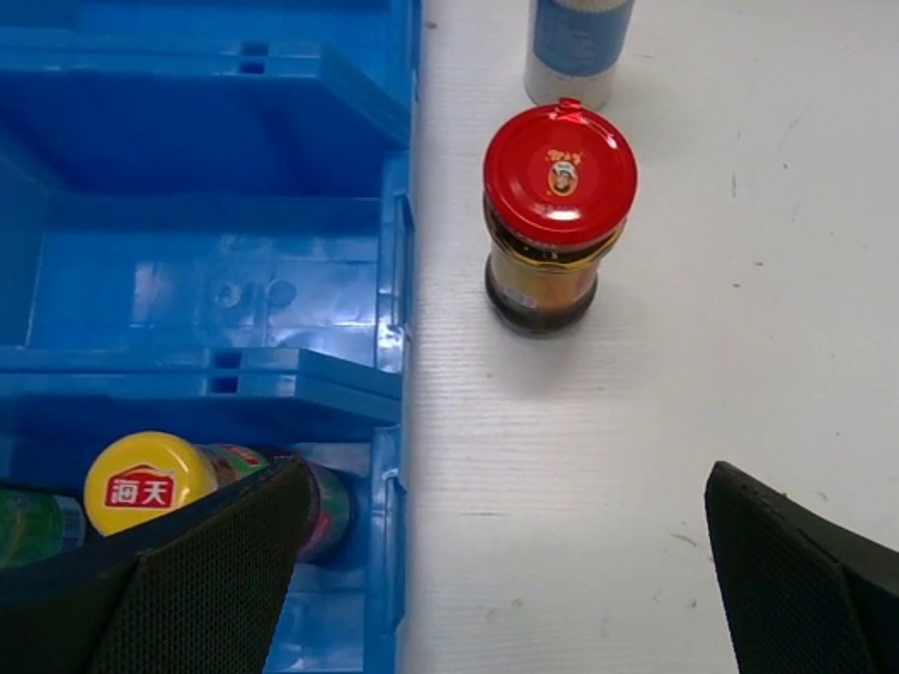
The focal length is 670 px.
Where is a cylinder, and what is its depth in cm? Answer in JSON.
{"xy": [576, 19], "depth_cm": 35.7}
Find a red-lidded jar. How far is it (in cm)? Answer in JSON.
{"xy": [561, 172], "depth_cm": 28.0}
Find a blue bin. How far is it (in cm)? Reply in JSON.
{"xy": [201, 230], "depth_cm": 40.4}
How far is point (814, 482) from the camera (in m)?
0.399
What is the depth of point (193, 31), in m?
0.432
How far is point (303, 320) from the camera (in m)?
0.397
